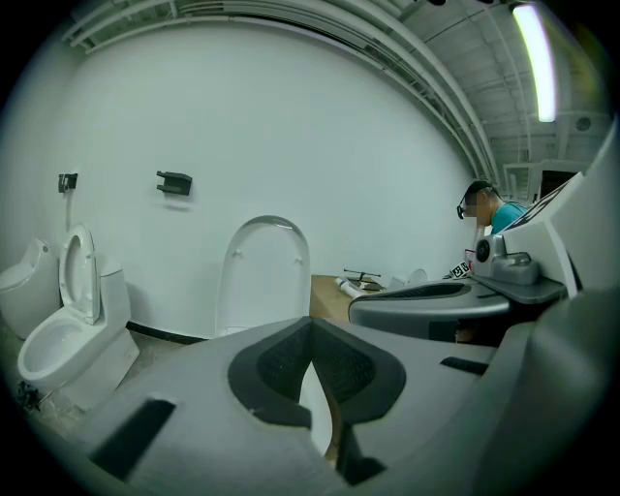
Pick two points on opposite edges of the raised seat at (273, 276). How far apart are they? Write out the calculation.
Actual size ≈ 37.0 cm
Endpoints: (219, 275), (309, 278)
Size in the image = sqrt((309 - 219)^2 + (278 - 275)^2) = 90 px
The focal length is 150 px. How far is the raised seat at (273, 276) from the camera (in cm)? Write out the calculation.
Distance = focal length * actual size / size in the image = 150 * 37.0 / 90 = 61.7 cm
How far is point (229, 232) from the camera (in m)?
0.746
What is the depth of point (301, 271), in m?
0.650
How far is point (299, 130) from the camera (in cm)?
75.8
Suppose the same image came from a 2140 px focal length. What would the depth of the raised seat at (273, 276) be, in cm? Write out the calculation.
Distance = focal length * actual size / size in the image = 2140 * 37.0 / 90 = 879.8 cm
